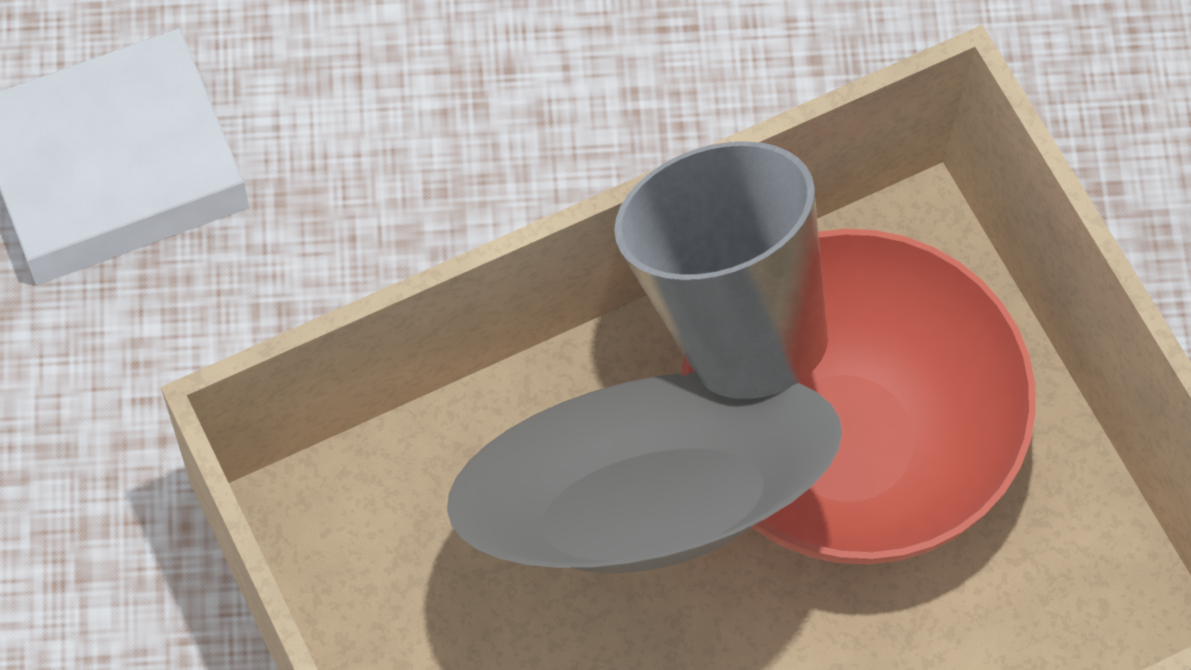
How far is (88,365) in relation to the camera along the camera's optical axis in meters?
1.412

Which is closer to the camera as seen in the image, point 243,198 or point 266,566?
point 266,566

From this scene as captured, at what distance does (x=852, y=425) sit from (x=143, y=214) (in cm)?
34.5

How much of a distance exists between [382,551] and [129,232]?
19.5 cm

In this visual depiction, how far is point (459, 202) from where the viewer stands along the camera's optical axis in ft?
4.753

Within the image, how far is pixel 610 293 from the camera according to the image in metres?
1.405

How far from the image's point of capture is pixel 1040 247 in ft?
4.529

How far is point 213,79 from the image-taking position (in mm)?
1472

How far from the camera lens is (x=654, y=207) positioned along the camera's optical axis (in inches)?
51.64

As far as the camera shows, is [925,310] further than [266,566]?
Yes

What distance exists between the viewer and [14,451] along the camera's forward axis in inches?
54.92

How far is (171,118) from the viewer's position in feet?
4.695

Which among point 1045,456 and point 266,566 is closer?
point 266,566

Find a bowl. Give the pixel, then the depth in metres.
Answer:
[909,403], 1.404 metres

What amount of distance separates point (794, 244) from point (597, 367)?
0.185 metres

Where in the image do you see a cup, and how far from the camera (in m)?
(719, 228), 1.331 m

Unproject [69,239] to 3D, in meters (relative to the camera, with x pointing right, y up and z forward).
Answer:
(-0.245, 0.044, 1.405)

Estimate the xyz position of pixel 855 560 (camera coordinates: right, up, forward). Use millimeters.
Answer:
(114, -99, 1318)

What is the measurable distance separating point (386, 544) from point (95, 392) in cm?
15.7
